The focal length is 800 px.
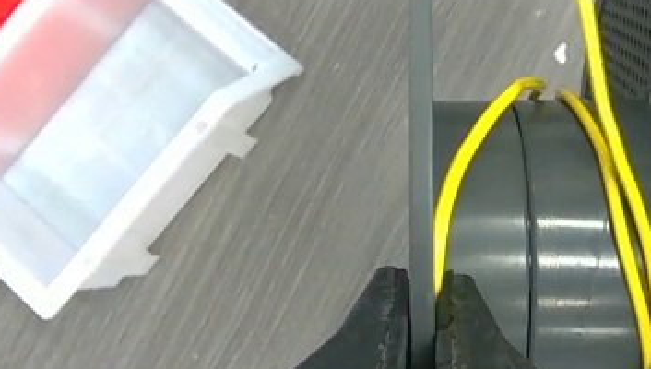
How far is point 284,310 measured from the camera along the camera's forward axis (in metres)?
0.471

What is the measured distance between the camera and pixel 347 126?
473 mm

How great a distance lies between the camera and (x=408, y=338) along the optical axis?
109 mm

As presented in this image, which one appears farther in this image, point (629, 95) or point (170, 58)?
point (170, 58)

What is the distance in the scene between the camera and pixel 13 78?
0.455m

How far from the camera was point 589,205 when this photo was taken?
0.149m

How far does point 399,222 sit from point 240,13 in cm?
15.9

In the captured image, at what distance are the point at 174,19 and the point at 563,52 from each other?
23.4 cm

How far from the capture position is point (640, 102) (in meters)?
0.170

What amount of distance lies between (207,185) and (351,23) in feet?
0.423

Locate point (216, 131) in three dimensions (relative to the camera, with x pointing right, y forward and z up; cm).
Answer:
(-5.5, 42.7, 2.7)

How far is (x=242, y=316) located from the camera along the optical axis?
0.476 m

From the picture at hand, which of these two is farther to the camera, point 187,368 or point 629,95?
point 187,368

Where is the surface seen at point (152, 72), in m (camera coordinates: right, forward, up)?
(-0.102, 0.498, 0.067)

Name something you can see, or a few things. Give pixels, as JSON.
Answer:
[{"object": "cable", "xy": [587, 13]}]

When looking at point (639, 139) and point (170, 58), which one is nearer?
point (639, 139)

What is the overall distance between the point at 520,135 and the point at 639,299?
0.039 metres

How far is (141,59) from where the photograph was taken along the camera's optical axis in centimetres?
50.0
